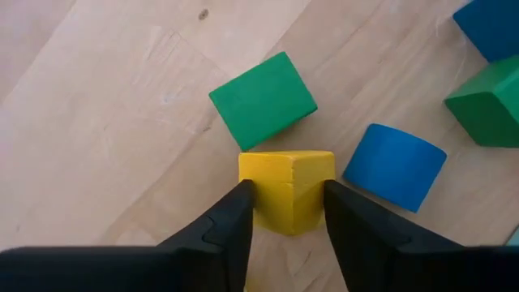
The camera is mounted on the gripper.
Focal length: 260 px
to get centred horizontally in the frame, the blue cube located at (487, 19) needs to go left.
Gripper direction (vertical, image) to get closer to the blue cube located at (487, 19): up.
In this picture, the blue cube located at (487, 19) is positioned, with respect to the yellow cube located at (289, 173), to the right.
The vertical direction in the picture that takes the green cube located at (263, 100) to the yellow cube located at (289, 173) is down.
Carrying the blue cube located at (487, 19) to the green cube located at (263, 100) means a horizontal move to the left in the frame.
